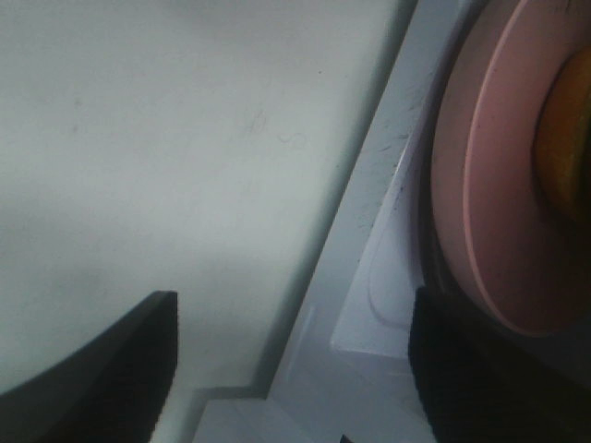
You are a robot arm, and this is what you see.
Input: If the burger at <565, 138> is pushed straight away from the microwave sill at <369, 278>, which way does the burger at <565, 138> slide in the image, right or left?
Output: Right.
Input: Which side edge of the image does the burger at <565, 138> fail to be nearer to than the microwave sill at <369, 278>, left or right?
Output: Left.
Input: Rejecting the object shown lower in the frame, which of the burger at <565, 138> or the microwave sill at <369, 278> would be chosen?
Output: The burger.
